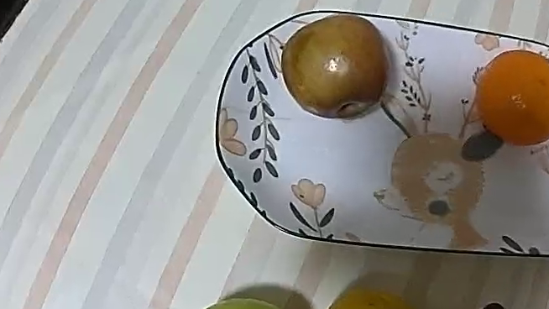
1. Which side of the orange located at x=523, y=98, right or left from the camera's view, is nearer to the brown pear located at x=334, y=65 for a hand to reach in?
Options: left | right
left
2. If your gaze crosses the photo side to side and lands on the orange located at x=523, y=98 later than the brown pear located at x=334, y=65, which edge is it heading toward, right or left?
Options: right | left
right
